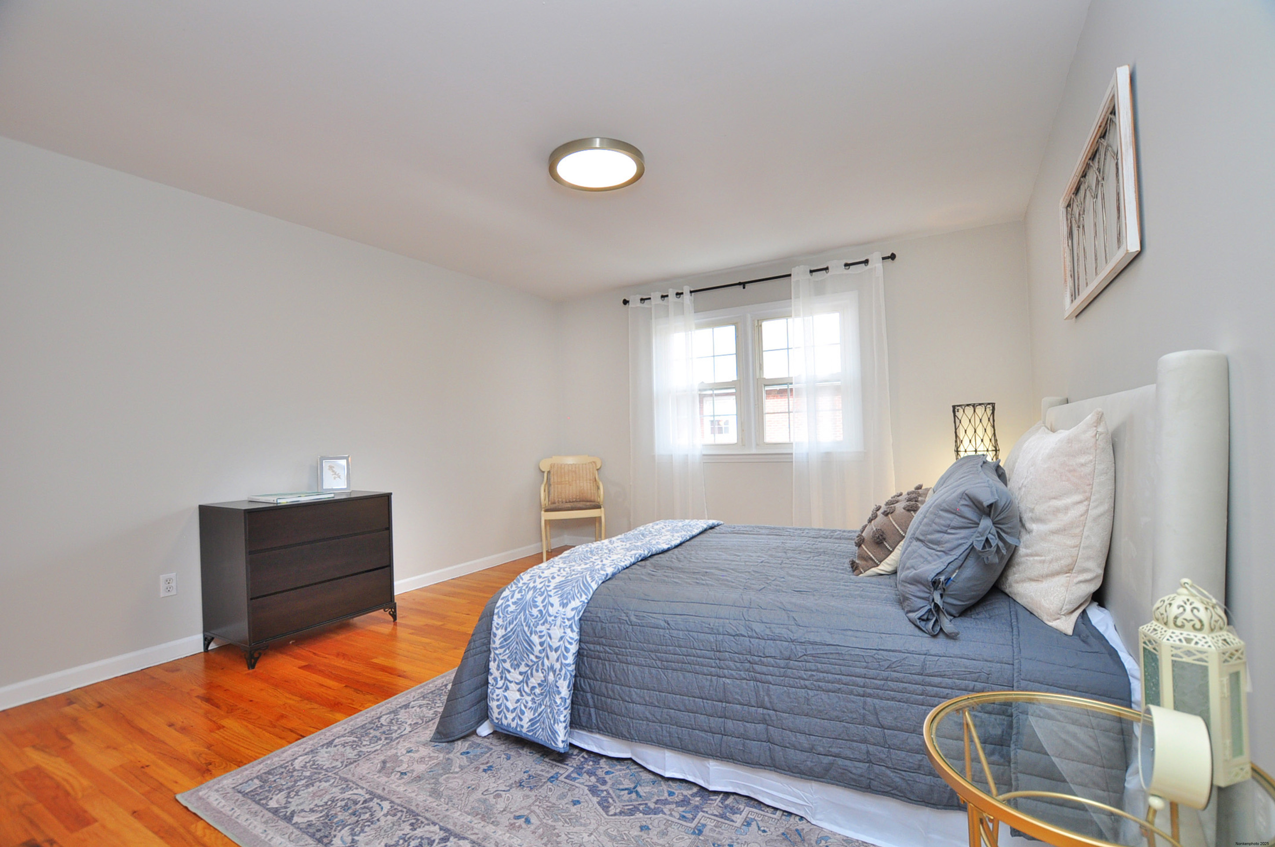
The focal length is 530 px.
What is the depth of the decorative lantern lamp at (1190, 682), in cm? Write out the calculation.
Opposite edges: (1203, 589), (1215, 784)
True span ≈ 29.0 cm
Span in the image = √((1215 − 1203)² + (784 − 589)²) = 195 px
Distance from the camera = focal length × true span ÷ span in the image = 530 × 29.0 ÷ 195 = 78.8 cm
